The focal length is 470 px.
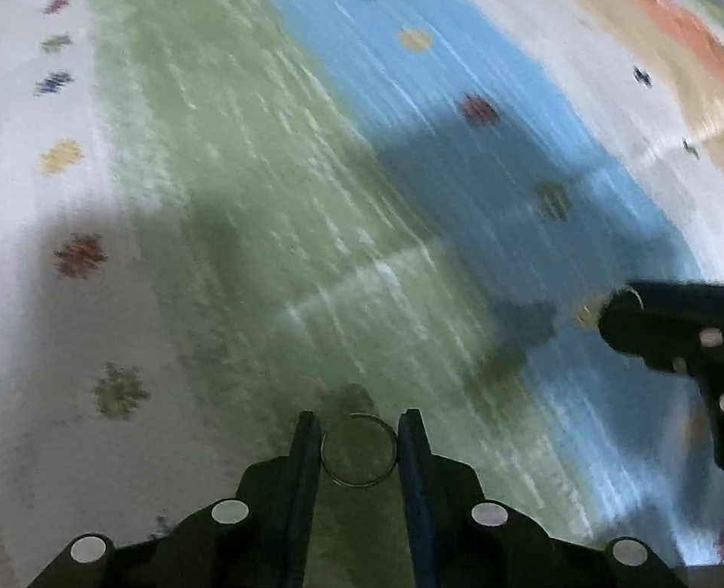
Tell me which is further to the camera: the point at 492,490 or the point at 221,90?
the point at 221,90

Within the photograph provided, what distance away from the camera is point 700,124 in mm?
239

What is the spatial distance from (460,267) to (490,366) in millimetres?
39

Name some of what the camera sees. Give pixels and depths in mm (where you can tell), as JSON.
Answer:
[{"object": "thin metal hoop ring", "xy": [358, 449]}, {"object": "striped cloth", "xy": [199, 154], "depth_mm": 184}]

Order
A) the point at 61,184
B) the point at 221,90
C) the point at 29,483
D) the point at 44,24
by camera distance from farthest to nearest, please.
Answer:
the point at 44,24
the point at 221,90
the point at 61,184
the point at 29,483

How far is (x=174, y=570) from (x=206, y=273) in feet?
0.386

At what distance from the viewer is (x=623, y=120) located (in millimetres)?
222

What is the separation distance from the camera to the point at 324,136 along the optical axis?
19.4cm

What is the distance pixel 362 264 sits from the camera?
16.9 cm

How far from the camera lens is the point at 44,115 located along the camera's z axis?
7.36 inches

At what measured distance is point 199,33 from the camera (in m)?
0.218

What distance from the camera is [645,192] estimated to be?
0.202m

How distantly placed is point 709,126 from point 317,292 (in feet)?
0.961

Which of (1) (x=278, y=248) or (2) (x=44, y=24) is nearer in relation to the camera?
(1) (x=278, y=248)

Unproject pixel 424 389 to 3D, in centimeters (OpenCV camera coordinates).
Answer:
(2.1, 3.2, 15.2)

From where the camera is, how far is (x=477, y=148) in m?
0.199

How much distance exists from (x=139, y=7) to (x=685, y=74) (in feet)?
1.272

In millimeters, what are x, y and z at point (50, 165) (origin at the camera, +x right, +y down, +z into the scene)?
(-144, -61, 175)
